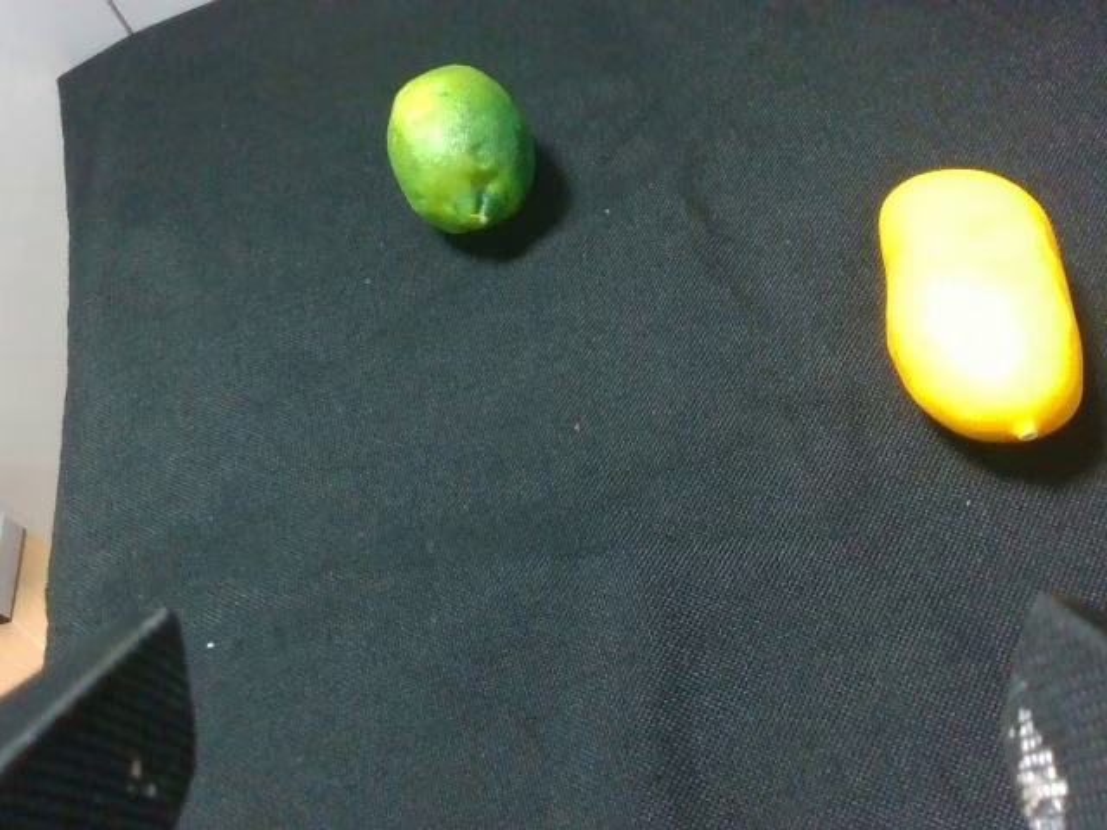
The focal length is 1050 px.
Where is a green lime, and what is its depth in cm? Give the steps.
Pixel: (459, 147)
Opposite edges: (433, 69), (486, 228)
Apparent size = √((486 - 433)² + (228 - 69)²) = 168 px
Actual size ≈ 5.8 cm
Depth = focal length × actual size / apparent size = 1050 × 5.8 / 168 = 36.2 cm
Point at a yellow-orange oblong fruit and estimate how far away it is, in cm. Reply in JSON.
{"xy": [981, 301], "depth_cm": 28.0}
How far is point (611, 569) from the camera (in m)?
0.307
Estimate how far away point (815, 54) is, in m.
0.382
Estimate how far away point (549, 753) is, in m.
0.286
